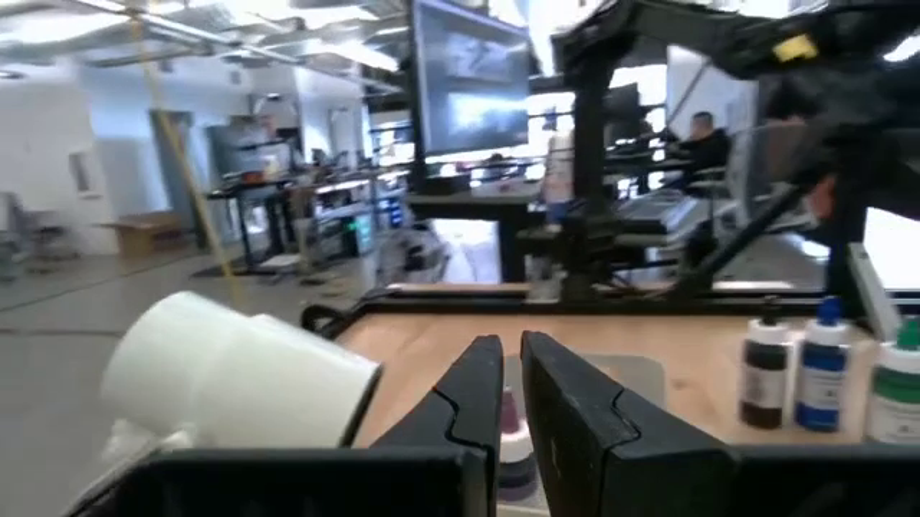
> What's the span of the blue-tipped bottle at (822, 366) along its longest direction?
My estimate is 11.9 cm.
